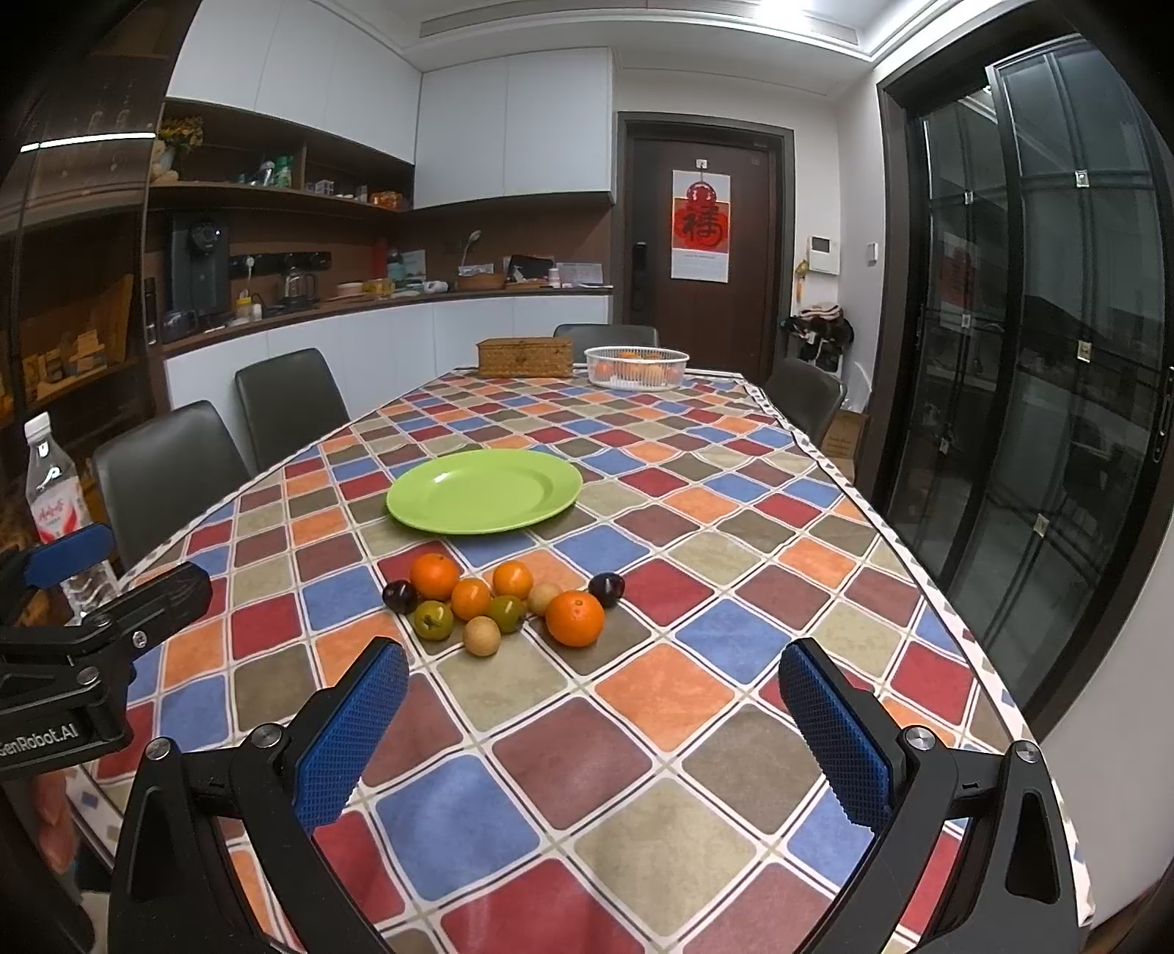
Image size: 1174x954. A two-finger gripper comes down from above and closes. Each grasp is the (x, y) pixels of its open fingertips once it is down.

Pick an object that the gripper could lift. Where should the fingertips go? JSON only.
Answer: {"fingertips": [[524, 637], [624, 623]]}

